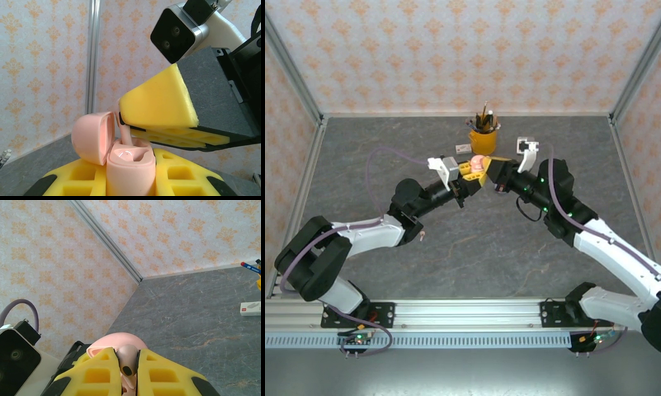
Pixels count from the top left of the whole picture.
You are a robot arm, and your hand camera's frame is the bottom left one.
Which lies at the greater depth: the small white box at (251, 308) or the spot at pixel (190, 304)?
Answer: The spot at pixel (190, 304).
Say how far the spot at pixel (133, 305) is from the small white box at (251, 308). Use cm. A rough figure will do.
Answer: 46 cm.
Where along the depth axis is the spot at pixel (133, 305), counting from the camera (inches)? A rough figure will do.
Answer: 30 in.
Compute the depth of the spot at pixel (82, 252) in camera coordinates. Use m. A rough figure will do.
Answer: 0.76 m.
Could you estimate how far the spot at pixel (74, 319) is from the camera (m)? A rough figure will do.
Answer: 0.74 m.
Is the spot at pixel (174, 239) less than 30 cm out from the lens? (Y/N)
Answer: N.
